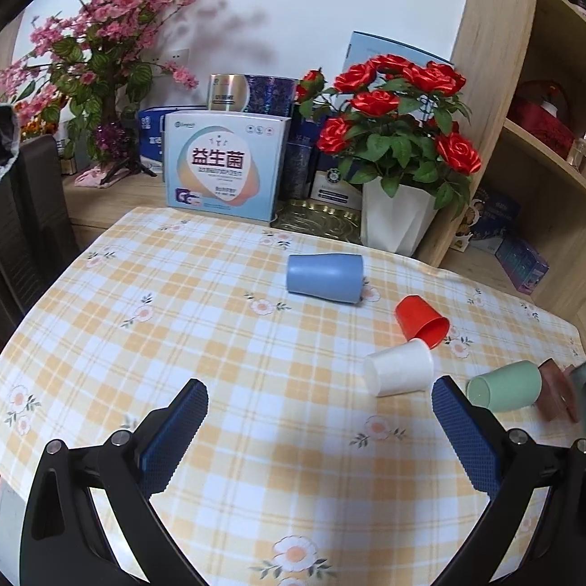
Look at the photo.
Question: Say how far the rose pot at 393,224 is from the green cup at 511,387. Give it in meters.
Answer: Close to 0.352 meters.

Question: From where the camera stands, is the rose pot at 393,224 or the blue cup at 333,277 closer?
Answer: the blue cup

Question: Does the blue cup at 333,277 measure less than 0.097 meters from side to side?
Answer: yes

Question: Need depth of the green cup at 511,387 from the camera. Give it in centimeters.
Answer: Maybe 28.8 centimeters.

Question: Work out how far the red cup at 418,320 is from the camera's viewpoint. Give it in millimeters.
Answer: Somewhere near 356 millimeters.

